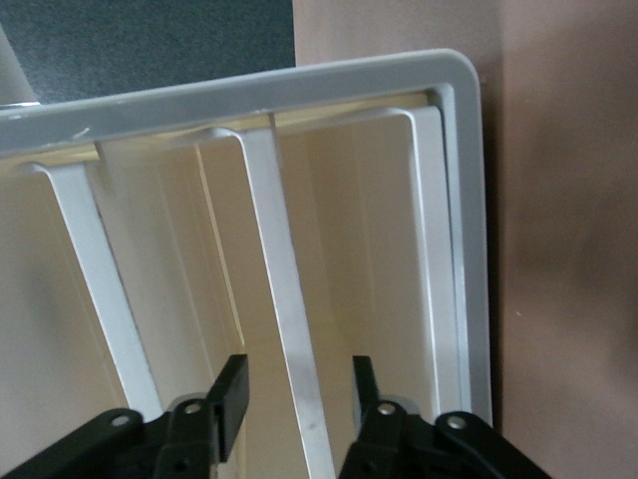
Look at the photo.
* **camera depth of pixel (x=485, y=373):** 7 inches
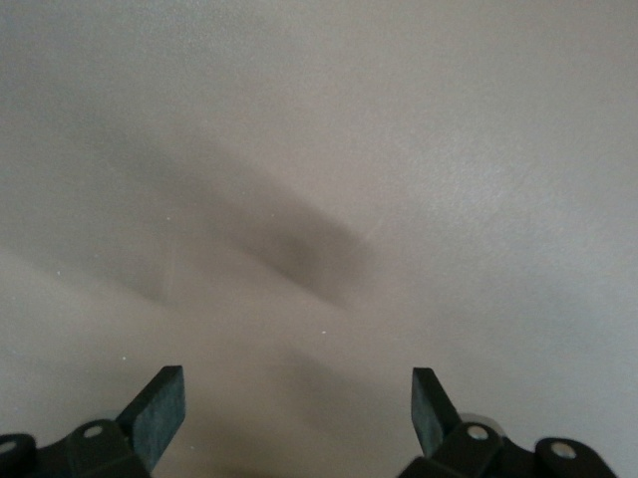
* **camera depth of pixel (x=437, y=159):** 7 inches
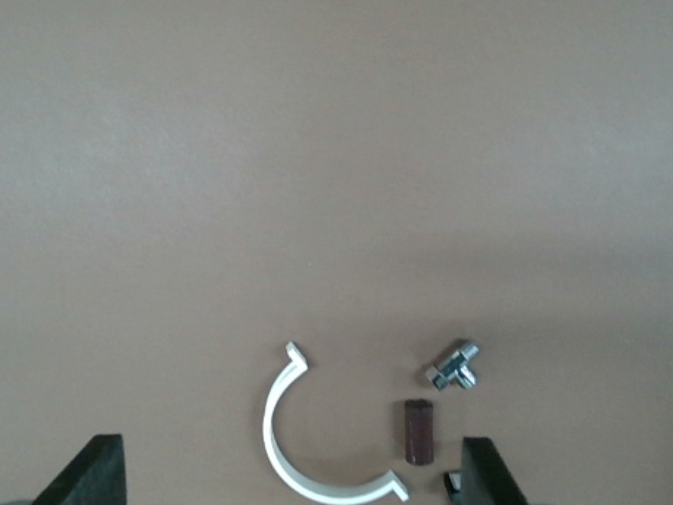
* **camera depth of pixel (x=563, y=245):** 23 inches
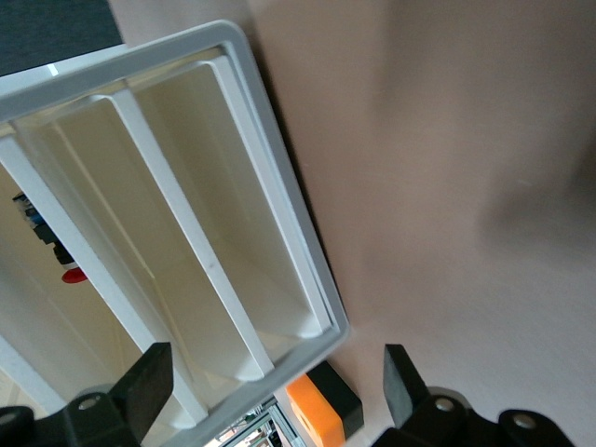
* **camera depth of pixel (x=190, y=39):** 9 inches
